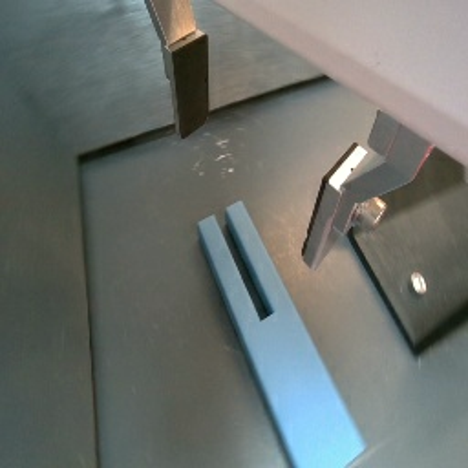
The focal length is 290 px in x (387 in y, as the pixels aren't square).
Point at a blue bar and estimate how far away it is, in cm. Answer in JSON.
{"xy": [315, 425], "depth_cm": 16.3}
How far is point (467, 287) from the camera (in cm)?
20.8
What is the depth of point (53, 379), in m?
0.17
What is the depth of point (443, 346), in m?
0.20
